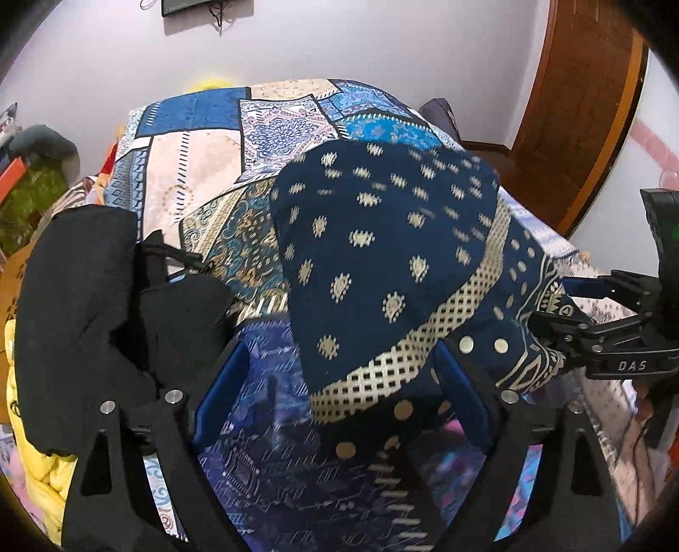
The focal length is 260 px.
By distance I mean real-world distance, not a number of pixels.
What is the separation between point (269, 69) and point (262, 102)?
758 millimetres

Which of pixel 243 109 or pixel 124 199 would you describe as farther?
pixel 243 109

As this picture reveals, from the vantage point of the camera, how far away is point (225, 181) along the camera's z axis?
14.24 inches

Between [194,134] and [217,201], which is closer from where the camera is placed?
[217,201]

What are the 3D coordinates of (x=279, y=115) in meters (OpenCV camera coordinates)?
(-0.126, -0.326, 0.457)

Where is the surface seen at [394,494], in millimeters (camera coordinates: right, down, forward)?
(30, 121, 102)

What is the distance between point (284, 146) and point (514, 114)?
2.057m

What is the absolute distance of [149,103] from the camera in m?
0.796

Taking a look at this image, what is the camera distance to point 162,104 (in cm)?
35.8

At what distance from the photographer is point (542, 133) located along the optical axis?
1243 mm

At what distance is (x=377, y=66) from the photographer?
1032mm

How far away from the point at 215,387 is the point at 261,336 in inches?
4.50

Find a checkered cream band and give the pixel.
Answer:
(440, 323)

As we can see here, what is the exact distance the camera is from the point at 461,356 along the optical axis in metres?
0.088

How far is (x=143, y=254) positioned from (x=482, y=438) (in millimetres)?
324

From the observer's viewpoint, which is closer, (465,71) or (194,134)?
(194,134)

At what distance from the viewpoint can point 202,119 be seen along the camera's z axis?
1.238 feet

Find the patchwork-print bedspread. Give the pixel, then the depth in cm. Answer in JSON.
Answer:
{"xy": [204, 170], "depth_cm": 35.3}

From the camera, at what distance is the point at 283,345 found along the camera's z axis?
0.591 feet
